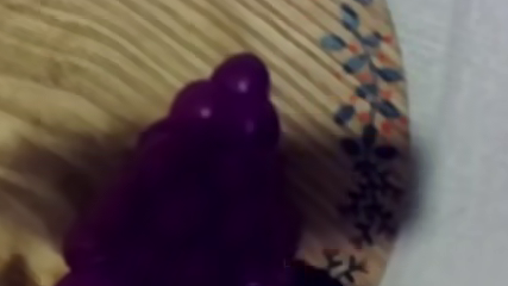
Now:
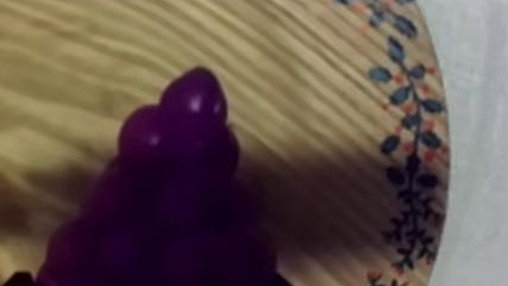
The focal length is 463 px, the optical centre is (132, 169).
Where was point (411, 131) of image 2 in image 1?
[366, 101]
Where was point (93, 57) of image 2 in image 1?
[42, 30]
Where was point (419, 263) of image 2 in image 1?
[378, 239]
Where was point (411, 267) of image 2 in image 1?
[369, 243]
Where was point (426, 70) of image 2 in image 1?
[382, 39]
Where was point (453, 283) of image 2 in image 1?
[418, 260]
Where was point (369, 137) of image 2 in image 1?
[321, 106]
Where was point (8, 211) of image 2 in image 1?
out of view
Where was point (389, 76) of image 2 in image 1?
[342, 45]
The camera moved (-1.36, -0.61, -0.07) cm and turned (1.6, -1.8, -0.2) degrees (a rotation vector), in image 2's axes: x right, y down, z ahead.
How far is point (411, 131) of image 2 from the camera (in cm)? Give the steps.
Same point in image 1: (366, 101)
Lens distortion: too large to triangulate
Depth ≈ 14.3 cm
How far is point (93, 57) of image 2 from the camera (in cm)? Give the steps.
Same point in image 1: (42, 30)
Lens distortion: too large to triangulate
Depth ≈ 16.6 cm
